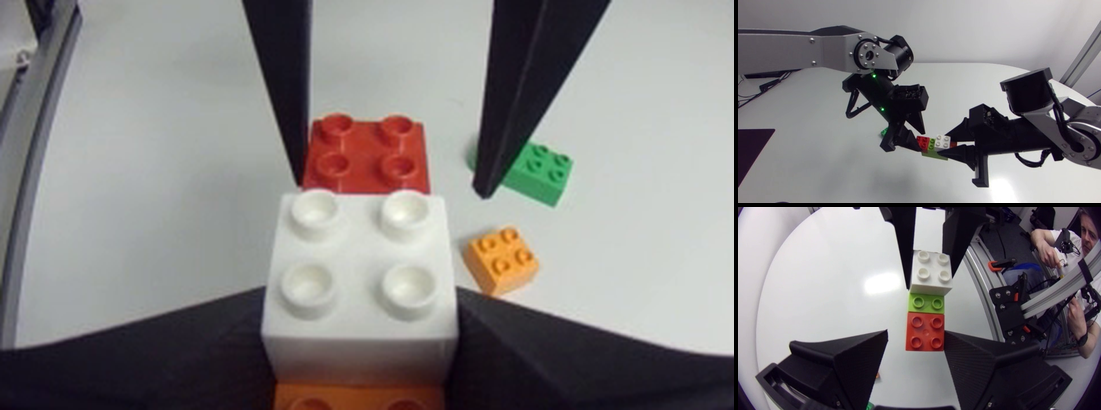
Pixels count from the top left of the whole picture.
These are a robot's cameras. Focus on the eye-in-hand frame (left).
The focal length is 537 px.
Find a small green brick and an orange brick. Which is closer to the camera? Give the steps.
Small green brick: pixel (542, 172), depth: about 34.0 cm
Orange brick: pixel (505, 258), depth: about 28.7 cm
Depths: 28.7 < 34.0
Closer: orange brick
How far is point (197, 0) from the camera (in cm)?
49.0
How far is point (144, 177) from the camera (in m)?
0.333
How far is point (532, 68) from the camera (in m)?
0.128
